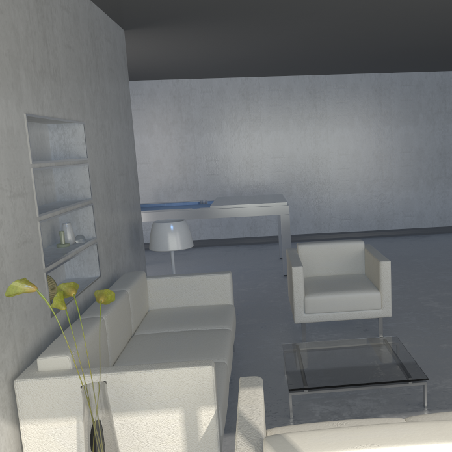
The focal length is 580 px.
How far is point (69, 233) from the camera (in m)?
3.46
